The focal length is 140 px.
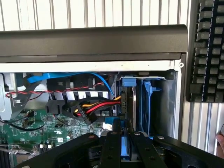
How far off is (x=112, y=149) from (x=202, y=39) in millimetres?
286

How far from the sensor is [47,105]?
244 millimetres

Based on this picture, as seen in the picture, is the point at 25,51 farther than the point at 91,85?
No

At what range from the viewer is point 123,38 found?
0.14m

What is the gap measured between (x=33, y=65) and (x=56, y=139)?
0.24 m

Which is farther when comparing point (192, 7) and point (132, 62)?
point (192, 7)

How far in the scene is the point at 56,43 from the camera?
0.15 m

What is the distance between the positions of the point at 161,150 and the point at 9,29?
1.329 feet

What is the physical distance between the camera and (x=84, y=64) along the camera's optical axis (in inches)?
5.93

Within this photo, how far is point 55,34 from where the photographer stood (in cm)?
14.9

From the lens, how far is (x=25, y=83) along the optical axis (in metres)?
0.19

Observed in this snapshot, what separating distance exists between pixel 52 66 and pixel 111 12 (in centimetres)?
22.2

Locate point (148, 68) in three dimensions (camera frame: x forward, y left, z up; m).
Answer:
(0.146, -0.039, 0.019)

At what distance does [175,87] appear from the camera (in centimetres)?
15.6

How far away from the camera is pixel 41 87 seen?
23.5 cm

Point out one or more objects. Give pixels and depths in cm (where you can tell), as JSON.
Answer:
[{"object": "blue data cable", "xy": [58, 75]}, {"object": "disk", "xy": [132, 101], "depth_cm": 17.3}]

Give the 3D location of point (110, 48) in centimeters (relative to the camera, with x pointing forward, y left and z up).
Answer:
(14.4, 0.1, 3.9)

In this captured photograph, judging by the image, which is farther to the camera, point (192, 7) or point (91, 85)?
point (192, 7)
